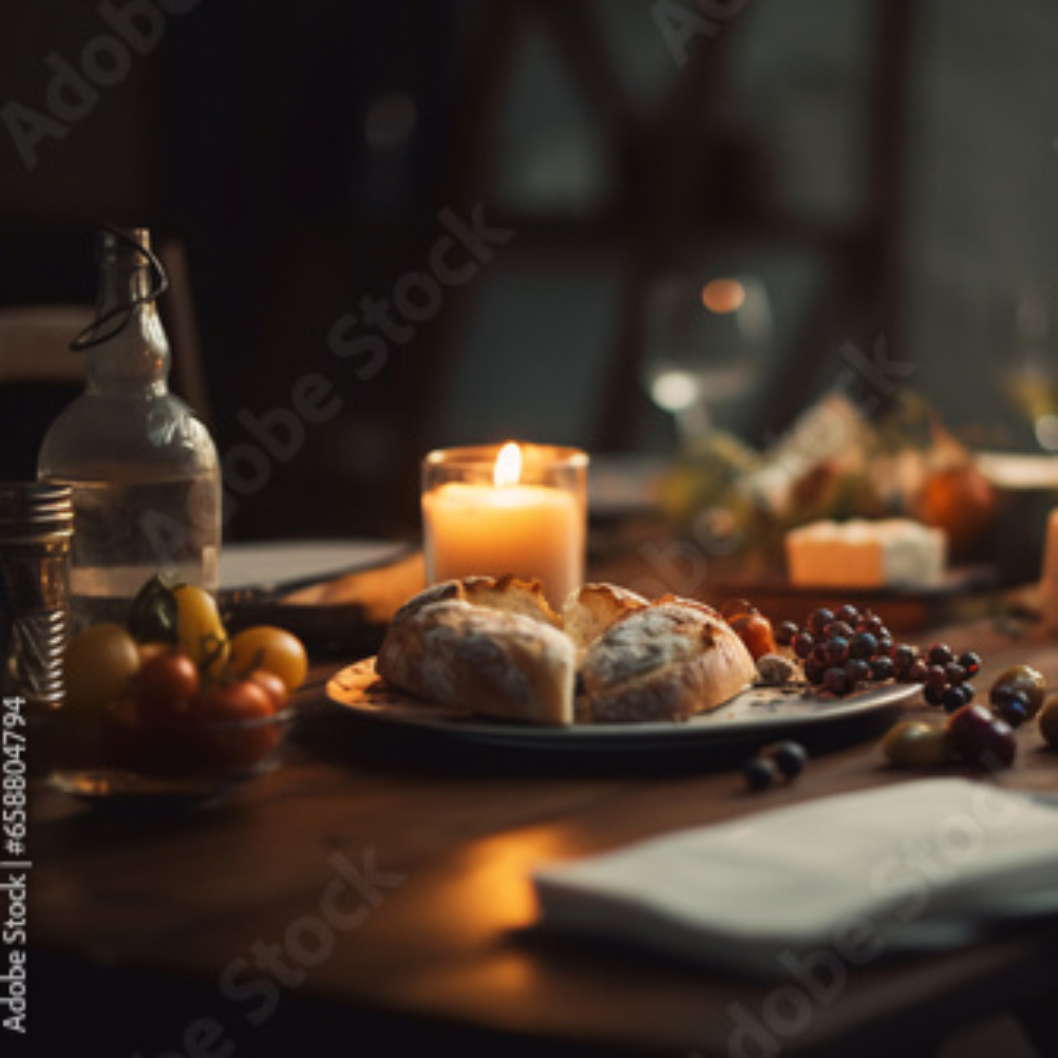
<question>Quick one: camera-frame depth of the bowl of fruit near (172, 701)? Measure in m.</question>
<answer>roughly 1.14 metres</answer>
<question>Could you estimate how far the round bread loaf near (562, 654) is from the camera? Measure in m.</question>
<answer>roughly 1.23 metres</answer>
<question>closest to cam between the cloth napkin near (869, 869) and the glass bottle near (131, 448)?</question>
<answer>the cloth napkin</answer>
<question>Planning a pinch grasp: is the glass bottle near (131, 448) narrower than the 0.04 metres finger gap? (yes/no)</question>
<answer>no</answer>
